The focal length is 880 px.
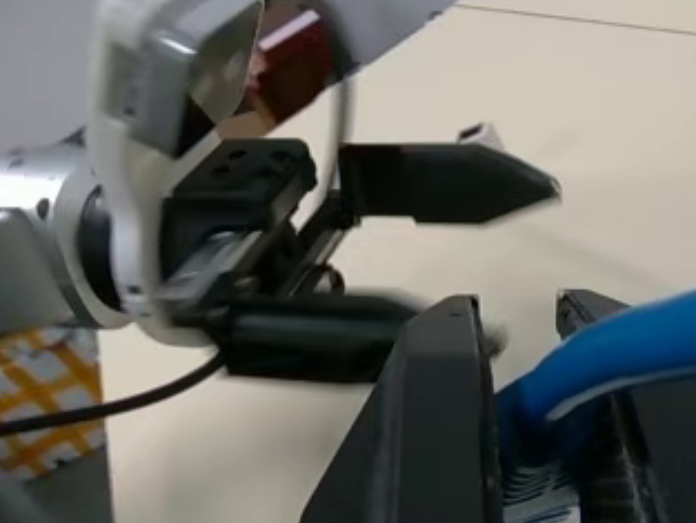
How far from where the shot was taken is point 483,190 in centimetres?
28.0

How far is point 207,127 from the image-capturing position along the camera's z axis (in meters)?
0.24

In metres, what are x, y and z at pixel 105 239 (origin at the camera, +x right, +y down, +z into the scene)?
(-0.073, -0.007, 0.272)

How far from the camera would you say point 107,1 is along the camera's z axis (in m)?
0.22

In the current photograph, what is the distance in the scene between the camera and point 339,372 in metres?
0.24

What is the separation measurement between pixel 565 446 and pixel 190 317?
18.6 cm

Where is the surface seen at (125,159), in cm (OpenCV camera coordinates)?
(-5.7, -2.7, 23.3)

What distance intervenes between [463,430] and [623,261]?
0.955ft

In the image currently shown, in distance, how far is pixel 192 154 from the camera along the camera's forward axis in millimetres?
241

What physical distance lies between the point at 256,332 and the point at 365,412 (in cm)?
17.0

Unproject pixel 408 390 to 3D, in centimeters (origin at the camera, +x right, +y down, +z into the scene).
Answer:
(0.5, 1.1, 7.3)

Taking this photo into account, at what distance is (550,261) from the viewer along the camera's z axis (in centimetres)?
37.3

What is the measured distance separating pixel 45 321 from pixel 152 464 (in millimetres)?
154

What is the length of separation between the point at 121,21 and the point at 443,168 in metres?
0.11

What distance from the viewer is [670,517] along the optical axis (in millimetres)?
61

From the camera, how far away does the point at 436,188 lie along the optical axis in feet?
0.94

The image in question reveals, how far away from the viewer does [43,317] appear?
0.29 metres

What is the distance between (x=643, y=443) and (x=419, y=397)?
0.060 ft
